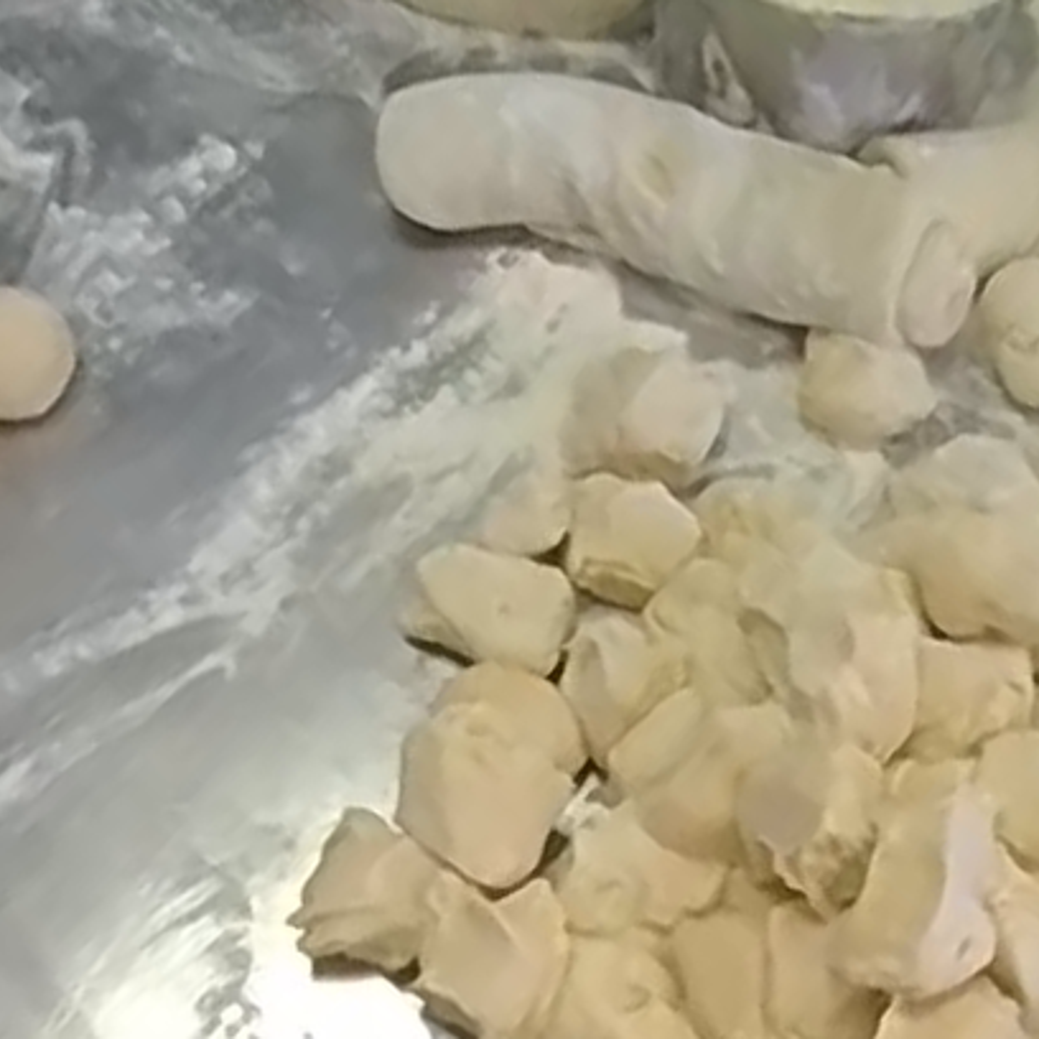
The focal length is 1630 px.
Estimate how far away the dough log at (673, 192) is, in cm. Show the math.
Opposite edges: (377, 116), (973, 278)
Actual span ~ 22.3 cm
Span in pixels = sqrt((973 - 377)**2 + (278 - 116)**2) = 618 px
Distance = focal length * actual span / span in pixels = 1630 * 22.3 / 618 = 58.8 cm
